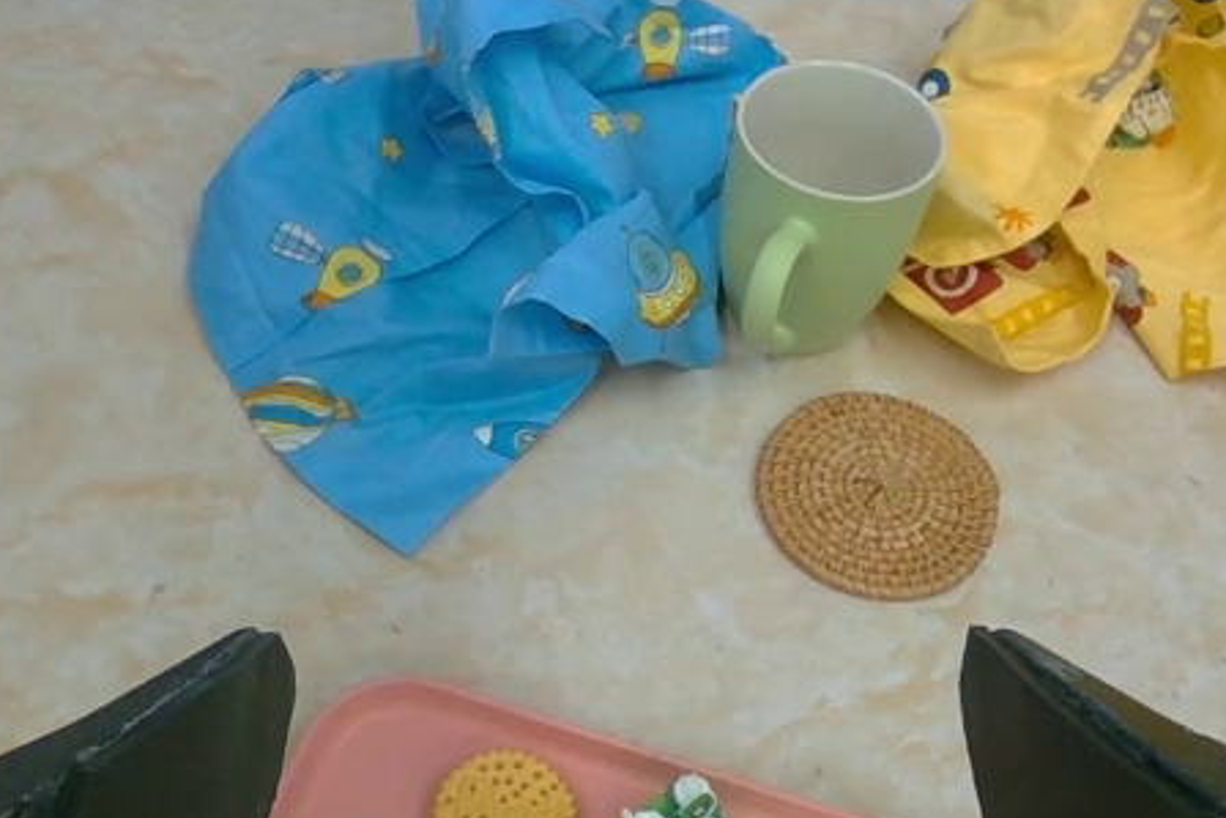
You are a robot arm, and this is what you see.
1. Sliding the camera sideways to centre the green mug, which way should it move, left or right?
Right
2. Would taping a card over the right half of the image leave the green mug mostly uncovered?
No
